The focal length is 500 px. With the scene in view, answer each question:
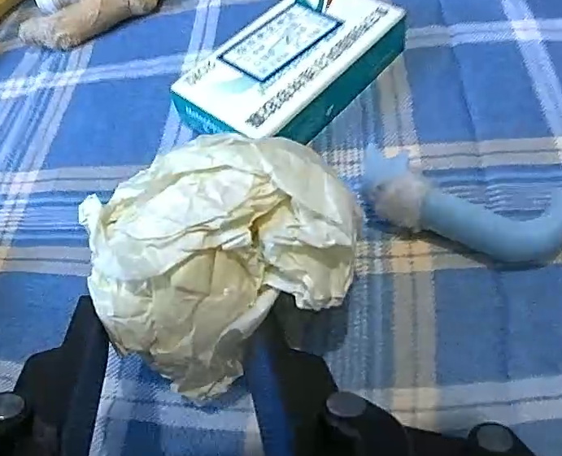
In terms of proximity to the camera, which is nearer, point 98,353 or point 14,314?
point 98,353

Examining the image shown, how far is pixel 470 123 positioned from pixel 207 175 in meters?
0.116

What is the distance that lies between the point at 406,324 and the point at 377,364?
14 mm

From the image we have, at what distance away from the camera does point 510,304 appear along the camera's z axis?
138mm

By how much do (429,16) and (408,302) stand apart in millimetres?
137

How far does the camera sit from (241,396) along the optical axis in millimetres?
135

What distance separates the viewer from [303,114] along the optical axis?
0.169 metres

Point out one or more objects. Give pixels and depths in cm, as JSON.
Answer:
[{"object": "blue checked tablecloth", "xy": [548, 378], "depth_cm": 12.4}, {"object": "crumpled cream paper ball", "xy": [223, 240], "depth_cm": 9.5}, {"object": "teal box", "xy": [288, 61], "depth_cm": 17.8}]

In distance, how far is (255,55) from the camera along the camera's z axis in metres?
0.183

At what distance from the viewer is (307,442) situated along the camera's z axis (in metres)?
0.075

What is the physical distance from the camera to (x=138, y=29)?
239 millimetres

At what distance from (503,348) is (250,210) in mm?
88

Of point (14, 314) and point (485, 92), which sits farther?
point (485, 92)

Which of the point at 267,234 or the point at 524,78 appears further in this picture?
the point at 524,78

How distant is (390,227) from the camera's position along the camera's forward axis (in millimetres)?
157

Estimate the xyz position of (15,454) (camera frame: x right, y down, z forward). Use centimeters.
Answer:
(-3.9, 3.7, 6.5)

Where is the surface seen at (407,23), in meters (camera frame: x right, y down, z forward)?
(0.061, -0.090, 0.209)

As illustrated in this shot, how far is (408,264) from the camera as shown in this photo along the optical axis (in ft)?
0.492
